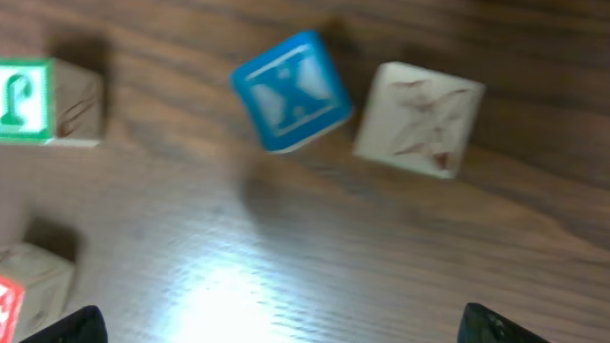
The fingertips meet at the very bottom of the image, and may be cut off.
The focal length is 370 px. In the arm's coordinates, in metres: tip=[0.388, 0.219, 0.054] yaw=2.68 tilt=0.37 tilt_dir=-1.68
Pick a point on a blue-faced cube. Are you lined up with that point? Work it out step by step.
Blue-faced cube: pixel (289, 90)
Spot straight below the gripper: (295, 272)
Error right in the picture ≈ 0.001 m
Error up in the picture ≈ 0.068 m
Picture right, in the arm's axes = (cos(yaw), sin(yaw)) = (cos(2.68), sin(2.68)) = (-0.895, 0.445)
Picture up, in the arm's axes = (-sin(yaw), cos(yaw)) = (-0.445, -0.895)
Move = error right × picture right + error up × picture up = 0.001 × (-0.895, 0.445) + 0.068 × (-0.445, -0.895) = (-0.031, -0.060) m
New position = tip + move = (0.388, 0.219) + (-0.031, -0.060) = (0.357, 0.159) m
Distance to move = √((-0.031)² + (-0.060)²) = 0.068 m
Lined up (within 0.02 m)? 0.068 ≥ 0.02, so no
